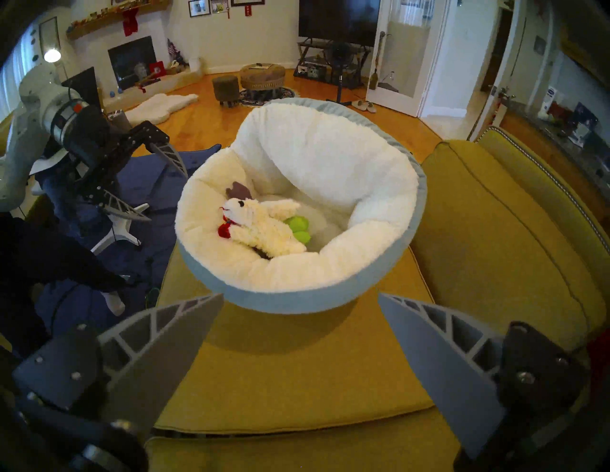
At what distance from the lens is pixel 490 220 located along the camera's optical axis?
46.7 cm

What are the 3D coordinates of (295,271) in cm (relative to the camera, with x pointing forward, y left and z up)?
(34.1, 0.8, -5.6)

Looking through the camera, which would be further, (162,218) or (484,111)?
(162,218)

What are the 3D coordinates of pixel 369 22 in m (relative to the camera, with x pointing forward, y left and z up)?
(2.887, -1.012, 3.124)

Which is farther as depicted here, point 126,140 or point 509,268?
point 509,268

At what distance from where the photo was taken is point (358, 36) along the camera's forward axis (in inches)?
123.05

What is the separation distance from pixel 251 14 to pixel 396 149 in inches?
193.02

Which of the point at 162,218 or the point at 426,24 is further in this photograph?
the point at 426,24

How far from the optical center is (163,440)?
367 millimetres

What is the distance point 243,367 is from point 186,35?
205.61 inches

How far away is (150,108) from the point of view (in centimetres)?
285.5

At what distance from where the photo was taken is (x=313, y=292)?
0.330 metres

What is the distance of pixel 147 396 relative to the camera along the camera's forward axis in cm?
5.9

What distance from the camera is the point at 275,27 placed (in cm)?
359.9

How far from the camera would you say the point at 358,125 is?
1.255 ft

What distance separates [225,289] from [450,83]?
365.9 cm

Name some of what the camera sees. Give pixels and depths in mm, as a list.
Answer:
- white lamb [264,227]: 399 mm
- purple-grey toy [238,190]: 547 mm
- dog bed [379,276]: 359 mm
- green cactus [299,227]: 488 mm

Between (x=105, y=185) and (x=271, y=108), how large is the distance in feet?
1.161
